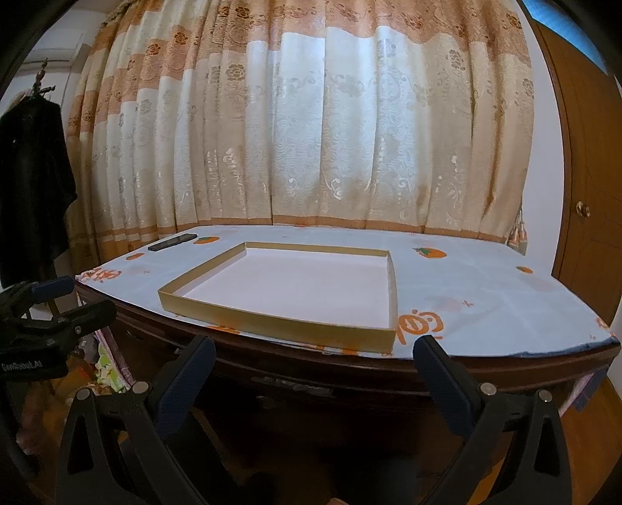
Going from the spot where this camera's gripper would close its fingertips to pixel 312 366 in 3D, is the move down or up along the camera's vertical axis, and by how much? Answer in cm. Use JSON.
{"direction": "down", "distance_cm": 6.2}

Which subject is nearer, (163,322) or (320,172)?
(163,322)

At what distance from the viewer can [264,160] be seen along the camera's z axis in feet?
2.333

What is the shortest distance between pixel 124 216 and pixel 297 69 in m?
0.998

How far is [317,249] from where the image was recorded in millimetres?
483

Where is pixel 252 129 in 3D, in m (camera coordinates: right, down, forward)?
(-0.203, -0.448, 0.667)

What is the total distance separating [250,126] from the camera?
664 millimetres

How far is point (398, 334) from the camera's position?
0.243m

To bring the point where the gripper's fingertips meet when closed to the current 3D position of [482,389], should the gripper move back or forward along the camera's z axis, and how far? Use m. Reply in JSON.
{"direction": "back", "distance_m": 0.070}

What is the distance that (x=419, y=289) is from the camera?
0.341m

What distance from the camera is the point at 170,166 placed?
76.1cm

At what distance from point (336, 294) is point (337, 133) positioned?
523 millimetres

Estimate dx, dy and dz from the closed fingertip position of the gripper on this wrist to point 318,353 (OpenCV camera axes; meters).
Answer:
(0.003, 0.049, 0.095)

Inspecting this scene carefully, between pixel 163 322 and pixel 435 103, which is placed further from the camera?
pixel 435 103

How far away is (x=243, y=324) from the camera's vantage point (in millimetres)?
248

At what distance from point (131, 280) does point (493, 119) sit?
1.032m

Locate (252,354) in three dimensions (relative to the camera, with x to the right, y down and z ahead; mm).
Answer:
(-67, 94, 235)

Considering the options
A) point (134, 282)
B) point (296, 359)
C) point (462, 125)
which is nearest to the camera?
point (296, 359)

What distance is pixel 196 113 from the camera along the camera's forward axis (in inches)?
25.88

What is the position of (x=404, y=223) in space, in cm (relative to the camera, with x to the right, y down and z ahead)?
(28.2, -13.2, 70.1)

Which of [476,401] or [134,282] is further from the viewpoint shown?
[134,282]

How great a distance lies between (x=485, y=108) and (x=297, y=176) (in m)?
0.654

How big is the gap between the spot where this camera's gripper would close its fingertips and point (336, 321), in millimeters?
150

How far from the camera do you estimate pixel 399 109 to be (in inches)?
21.72

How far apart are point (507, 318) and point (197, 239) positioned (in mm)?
757

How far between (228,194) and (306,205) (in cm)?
29.1

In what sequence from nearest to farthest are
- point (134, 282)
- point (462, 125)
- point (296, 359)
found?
point (296, 359) → point (134, 282) → point (462, 125)
